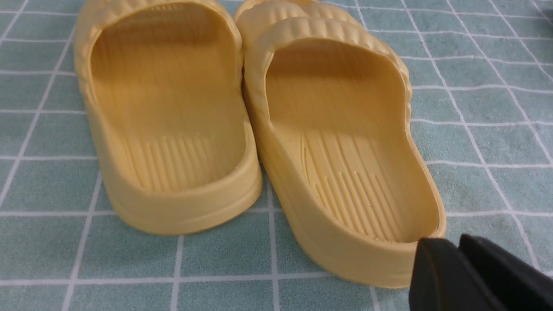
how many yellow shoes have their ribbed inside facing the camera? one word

Two

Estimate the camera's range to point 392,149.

roughly 27.4 cm

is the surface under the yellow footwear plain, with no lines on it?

No, it's blue-green with a grid of pale lines.

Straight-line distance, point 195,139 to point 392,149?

roughly 11.7 cm

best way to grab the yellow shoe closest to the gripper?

Pinch its raised rim with one jaw inside and one outside, gently so the soft-looking material doesn't get crushed.

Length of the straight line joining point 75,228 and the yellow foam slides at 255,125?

roughly 11.0 cm

